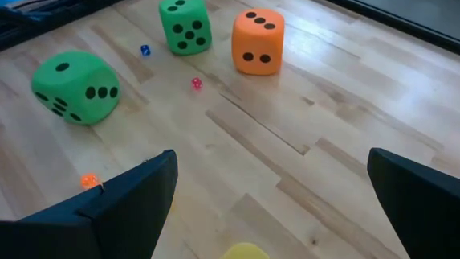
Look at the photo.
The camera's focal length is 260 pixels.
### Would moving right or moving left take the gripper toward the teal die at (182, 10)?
left

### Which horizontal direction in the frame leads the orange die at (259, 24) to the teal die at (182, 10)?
left

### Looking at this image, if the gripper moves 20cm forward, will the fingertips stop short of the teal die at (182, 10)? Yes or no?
yes

